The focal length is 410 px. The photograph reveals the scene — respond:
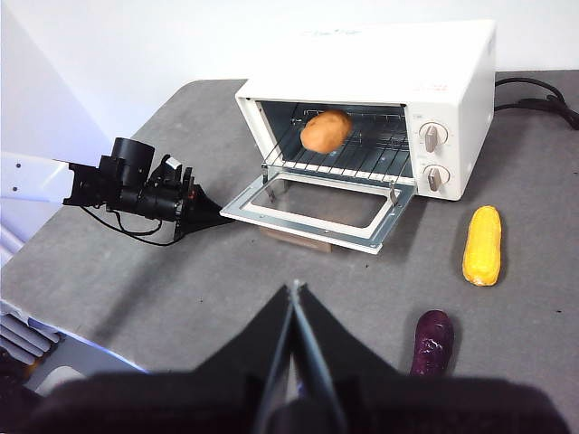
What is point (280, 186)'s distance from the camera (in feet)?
2.611

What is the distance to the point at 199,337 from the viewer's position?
625 mm

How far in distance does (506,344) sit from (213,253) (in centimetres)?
47.7

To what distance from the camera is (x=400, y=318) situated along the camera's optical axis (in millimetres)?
551

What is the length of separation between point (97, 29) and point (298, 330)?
1414mm

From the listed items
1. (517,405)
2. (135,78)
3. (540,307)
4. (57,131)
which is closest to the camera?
(517,405)

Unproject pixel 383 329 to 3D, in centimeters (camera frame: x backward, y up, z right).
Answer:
(-54.7, -15.3, 11.6)

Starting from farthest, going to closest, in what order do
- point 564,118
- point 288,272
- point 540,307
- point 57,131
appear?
point 57,131, point 564,118, point 288,272, point 540,307

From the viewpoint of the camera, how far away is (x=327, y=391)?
0.079 meters

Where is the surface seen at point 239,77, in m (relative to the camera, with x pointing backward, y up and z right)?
(-1.158, 0.393, -0.163)

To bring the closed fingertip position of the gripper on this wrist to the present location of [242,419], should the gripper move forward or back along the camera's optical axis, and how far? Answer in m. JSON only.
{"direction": "back", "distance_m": 0.078}

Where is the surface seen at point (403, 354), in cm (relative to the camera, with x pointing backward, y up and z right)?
(-51.8, -17.7, 13.6)

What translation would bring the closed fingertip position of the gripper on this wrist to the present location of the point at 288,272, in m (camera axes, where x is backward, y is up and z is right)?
(-0.524, -0.066, -0.014)

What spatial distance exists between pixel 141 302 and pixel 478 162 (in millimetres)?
624

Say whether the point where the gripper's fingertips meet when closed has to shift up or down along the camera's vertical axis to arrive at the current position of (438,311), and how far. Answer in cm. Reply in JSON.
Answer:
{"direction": "down", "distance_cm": 9.4}

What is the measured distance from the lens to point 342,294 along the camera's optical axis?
0.602m

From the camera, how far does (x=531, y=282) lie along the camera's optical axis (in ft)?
1.744

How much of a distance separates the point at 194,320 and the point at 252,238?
0.173 meters

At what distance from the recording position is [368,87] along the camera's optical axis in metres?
0.570

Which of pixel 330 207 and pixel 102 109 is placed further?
pixel 102 109

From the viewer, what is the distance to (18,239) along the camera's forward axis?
4.946 ft

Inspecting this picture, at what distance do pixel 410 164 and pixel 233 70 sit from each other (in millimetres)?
687

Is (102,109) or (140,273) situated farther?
(102,109)

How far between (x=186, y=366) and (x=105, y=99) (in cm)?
123.8

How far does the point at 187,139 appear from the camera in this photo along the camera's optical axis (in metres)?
1.022

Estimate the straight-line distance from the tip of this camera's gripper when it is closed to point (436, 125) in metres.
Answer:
0.458

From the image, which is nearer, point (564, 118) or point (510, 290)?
point (510, 290)
